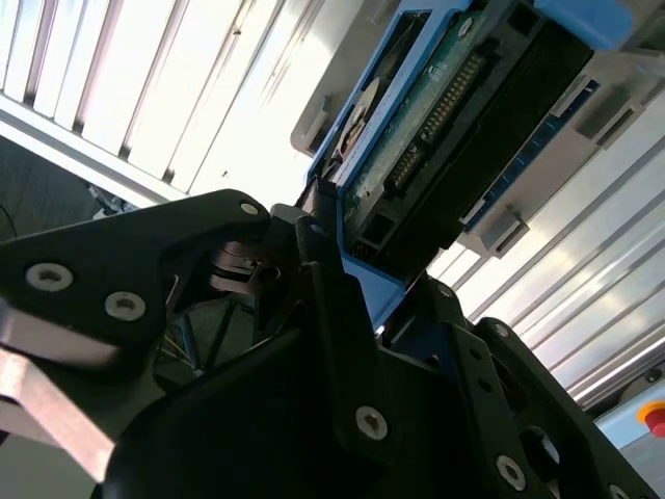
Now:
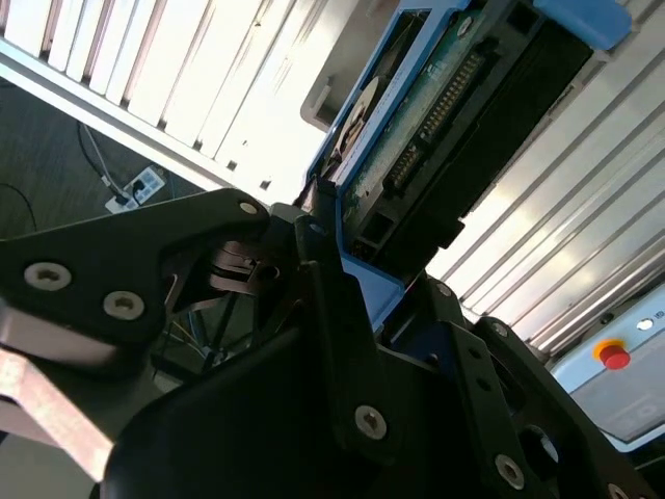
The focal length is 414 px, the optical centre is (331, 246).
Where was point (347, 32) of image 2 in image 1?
[347, 43]
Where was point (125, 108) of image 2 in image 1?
[78, 133]
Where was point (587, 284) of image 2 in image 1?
[631, 333]
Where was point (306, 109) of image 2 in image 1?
[297, 136]
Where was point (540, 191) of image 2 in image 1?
[581, 231]
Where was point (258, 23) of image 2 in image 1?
[237, 30]
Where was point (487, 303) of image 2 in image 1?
hidden
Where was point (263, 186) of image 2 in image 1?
hidden
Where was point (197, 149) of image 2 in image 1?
[168, 181]
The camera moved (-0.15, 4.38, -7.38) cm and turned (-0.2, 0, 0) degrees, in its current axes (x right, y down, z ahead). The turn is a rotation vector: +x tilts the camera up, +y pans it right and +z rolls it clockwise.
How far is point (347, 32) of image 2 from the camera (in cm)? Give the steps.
Match in image 1: (347, 43)
Lens distortion: small
Without the rotation = (347, 43) rotated by (0.2, 0, 0) degrees = (347, 41)
Parallax in y = 41 − 32 = 9 px, too small to triangulate
Depth ≈ 36.6 cm
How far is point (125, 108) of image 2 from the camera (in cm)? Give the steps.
Match in image 1: (78, 133)
Lens distortion: small
Without the rotation = (78, 133) rotated by (0.2, 0, 0) degrees = (78, 131)
Parallax in x = 78 − 125 = -47 px
Pixels from centre = 78 − 331 = -253 px
Depth = (focal length × move right − pixels from centre × move ahead) ÷ parallax = (414 × (-0.15) − (-253) × (-7.38)) ÷ (-47) = (-62.1 − 1867.14) ÷ (-47) = -1929.24 ÷ (-47) = 41.0 cm
